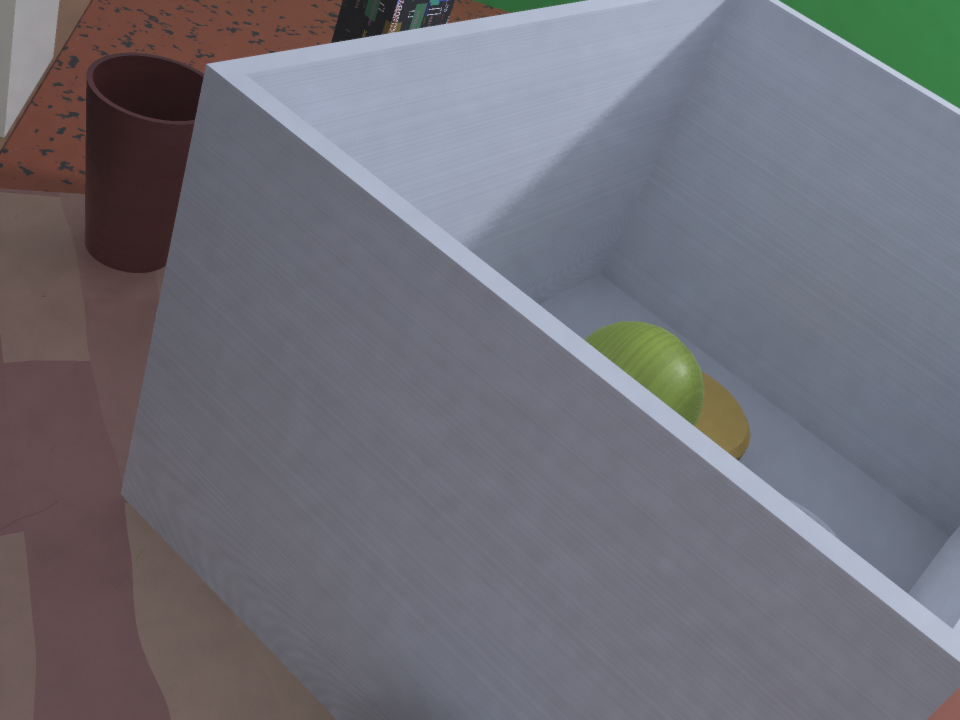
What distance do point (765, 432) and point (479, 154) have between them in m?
0.283

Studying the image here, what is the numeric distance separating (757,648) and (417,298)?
0.147m

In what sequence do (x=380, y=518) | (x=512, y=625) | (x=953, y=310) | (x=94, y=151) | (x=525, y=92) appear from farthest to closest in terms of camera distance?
(x=953, y=310) → (x=94, y=151) → (x=525, y=92) → (x=380, y=518) → (x=512, y=625)

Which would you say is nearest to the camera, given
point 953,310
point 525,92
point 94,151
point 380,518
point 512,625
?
point 512,625

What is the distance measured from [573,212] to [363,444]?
327mm

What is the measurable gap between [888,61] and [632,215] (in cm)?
54.6

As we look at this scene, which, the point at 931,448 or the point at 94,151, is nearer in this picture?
the point at 94,151

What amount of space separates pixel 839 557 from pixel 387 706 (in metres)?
0.211

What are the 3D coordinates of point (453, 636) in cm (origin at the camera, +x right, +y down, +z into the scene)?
(-0.9, 9.8, 40.8)

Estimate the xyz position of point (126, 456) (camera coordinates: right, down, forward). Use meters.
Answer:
(-0.166, 0.045, 0.541)

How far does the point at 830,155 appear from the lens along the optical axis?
671mm

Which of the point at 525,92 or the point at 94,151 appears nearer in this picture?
the point at 525,92

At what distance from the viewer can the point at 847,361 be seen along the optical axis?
2.315 ft

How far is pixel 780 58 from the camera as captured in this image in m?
0.671

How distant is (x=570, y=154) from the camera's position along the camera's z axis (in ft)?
2.092

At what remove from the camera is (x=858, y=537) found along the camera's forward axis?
2.203 ft

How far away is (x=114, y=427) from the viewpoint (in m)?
0.552

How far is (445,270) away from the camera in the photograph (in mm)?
354

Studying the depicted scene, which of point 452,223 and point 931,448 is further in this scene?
point 931,448

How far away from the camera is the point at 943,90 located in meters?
1.187

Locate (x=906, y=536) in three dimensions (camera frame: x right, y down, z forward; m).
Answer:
(0.255, 0.106, 0.687)

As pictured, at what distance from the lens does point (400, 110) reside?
0.482 meters

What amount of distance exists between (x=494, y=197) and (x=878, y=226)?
234 mm
